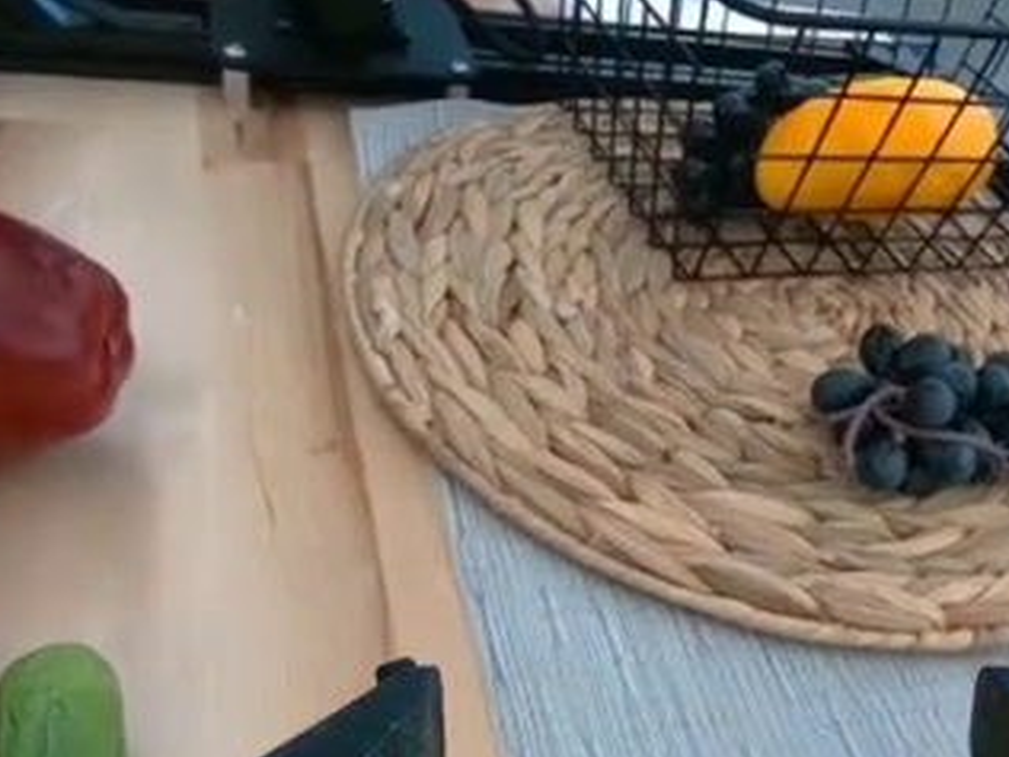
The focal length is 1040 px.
Question: Would a 0.033 metres slot accommodate the yellow mango widthwise? (yes/no)
Answer: No.

Question: From the camera, how far is the yellow mango, in m?
Answer: 0.428 metres.

